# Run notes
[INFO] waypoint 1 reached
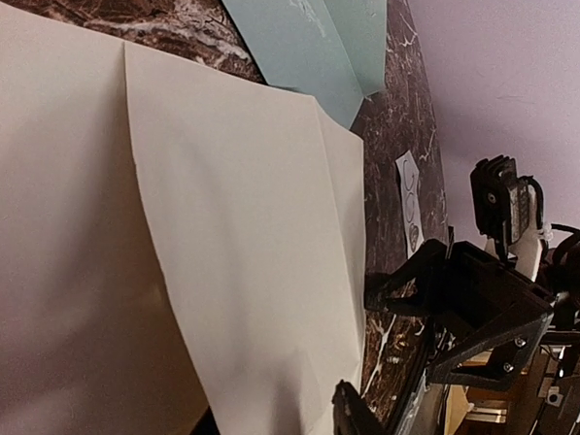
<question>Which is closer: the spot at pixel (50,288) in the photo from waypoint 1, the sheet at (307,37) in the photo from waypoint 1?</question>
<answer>I'd say the spot at pixel (50,288) in the photo from waypoint 1.</answer>
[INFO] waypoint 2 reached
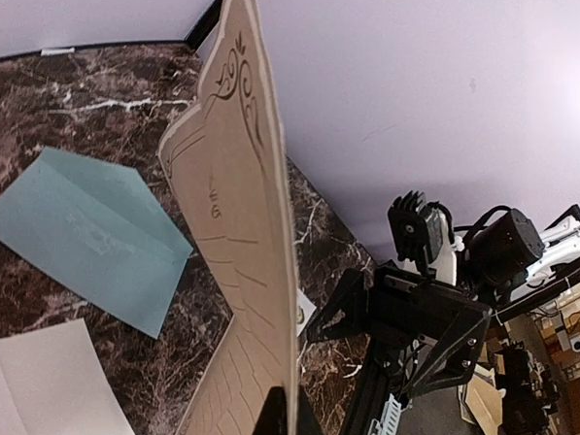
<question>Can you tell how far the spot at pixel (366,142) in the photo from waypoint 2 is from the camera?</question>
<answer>About 693 mm from the camera.</answer>
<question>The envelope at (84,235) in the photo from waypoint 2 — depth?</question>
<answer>Roughly 302 mm.</answer>
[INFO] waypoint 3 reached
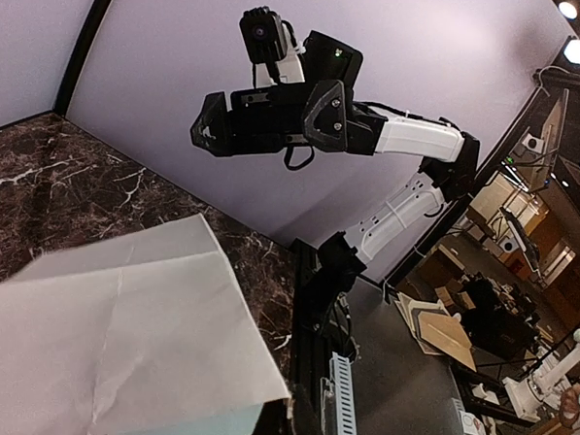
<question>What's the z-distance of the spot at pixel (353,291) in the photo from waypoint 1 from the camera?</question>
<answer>Its depth is about 215 mm.</answer>
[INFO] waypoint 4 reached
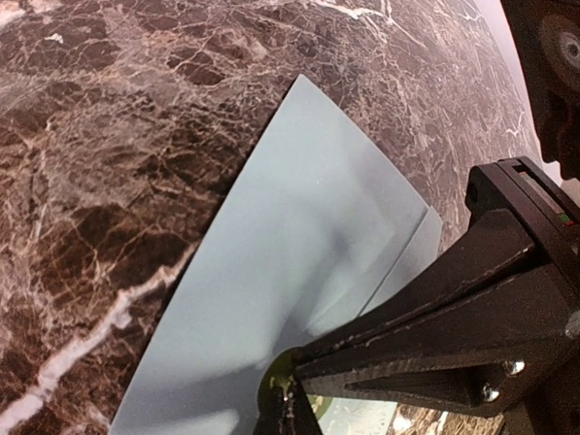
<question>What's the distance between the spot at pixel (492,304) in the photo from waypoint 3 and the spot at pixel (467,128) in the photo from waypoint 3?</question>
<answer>3051 mm</answer>
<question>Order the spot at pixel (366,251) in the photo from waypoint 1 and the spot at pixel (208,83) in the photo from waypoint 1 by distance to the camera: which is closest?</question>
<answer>That would be the spot at pixel (208,83) in the photo from waypoint 1.</answer>
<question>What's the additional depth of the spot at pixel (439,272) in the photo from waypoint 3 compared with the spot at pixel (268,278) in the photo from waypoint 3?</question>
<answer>Estimated 2871 mm.</answer>
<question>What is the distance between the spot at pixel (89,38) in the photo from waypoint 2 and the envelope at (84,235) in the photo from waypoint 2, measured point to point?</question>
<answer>Around 391 mm.</answer>
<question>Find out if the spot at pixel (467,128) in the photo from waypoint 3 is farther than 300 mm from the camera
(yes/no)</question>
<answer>yes</answer>
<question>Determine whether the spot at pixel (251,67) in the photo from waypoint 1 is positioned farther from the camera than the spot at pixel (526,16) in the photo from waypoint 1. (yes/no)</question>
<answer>no</answer>
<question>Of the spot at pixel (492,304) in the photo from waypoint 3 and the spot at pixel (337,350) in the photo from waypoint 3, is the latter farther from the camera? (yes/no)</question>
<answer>no</answer>
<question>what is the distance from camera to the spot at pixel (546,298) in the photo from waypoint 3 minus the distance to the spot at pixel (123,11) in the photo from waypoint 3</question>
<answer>It's 3170 mm farther away.</answer>
